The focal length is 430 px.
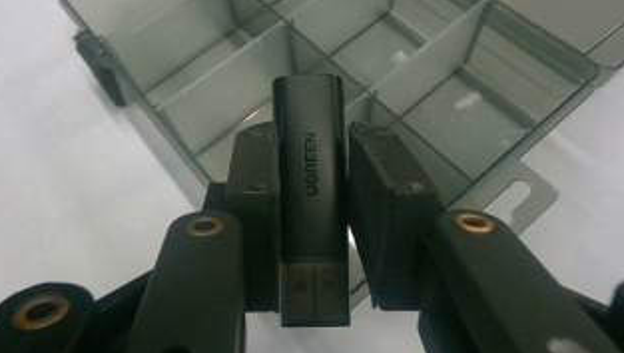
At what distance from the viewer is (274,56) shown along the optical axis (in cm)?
18.5

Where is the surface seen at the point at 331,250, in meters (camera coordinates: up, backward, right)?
(-0.017, -0.099, 0.004)

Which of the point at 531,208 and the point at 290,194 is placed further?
the point at 531,208

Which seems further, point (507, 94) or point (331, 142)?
point (507, 94)

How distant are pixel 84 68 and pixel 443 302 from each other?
8.83 inches

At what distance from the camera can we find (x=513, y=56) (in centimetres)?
20.9

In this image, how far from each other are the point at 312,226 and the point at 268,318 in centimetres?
8.4

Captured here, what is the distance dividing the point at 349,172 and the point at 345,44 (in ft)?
0.429

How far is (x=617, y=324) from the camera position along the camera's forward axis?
6.4cm

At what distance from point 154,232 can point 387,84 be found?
0.379ft

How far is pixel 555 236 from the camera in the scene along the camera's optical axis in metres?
0.176

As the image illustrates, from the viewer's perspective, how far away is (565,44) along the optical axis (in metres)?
0.162

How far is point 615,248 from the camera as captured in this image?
17.3cm

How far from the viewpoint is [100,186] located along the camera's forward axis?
19.6cm

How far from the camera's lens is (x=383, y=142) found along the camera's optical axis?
97 mm

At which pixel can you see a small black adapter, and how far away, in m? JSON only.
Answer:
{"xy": [313, 192], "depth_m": 0.102}

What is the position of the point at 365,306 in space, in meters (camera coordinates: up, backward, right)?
(-0.050, -0.169, 0.020)

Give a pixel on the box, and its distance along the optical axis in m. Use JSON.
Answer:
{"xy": [339, 20], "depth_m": 0.200}
